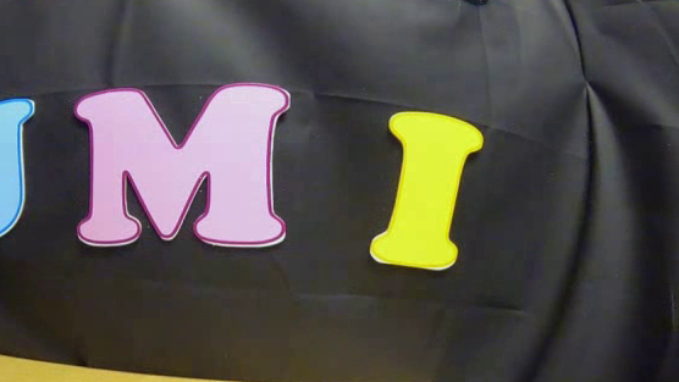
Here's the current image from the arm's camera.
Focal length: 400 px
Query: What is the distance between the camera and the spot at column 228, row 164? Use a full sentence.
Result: The spot at column 228, row 164 sits 24 inches from the camera.
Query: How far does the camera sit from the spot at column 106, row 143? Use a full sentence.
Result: The scene depth at the spot at column 106, row 143 is 22 inches.
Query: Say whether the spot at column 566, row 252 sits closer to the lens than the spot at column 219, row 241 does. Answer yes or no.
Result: no
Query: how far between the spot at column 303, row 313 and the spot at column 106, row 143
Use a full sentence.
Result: The actual distance between the spot at column 303, row 313 and the spot at column 106, row 143 is close to 18 inches.
